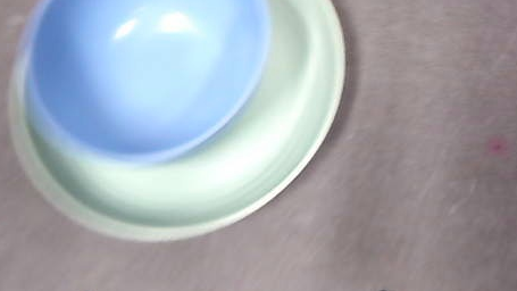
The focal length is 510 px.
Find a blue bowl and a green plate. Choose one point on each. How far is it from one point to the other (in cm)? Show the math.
Blue bowl: at (146, 43), depth ≈ 34.9 cm
Green plate: at (193, 194), depth ≈ 30.9 cm
Offset in the image plane ≈ 10.8 cm
Depth offset = 34.9 - 30.9 = 4.0 cm
Straight-line distance = √(offset in the image plane² + depth offset²) = √(10.8² + 4.0²) = 11.5 cm
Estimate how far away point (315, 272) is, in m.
0.288
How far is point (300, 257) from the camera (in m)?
0.292
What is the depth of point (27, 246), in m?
0.319
